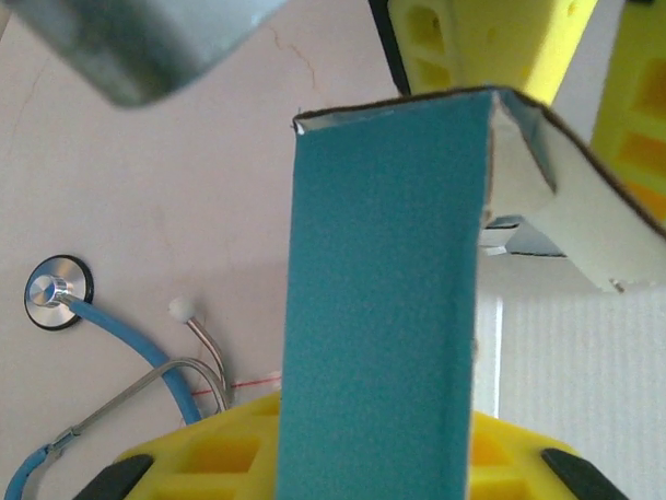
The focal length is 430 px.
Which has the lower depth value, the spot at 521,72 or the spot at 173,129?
spot at 521,72
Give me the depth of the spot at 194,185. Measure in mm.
242
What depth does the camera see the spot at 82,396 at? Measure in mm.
249
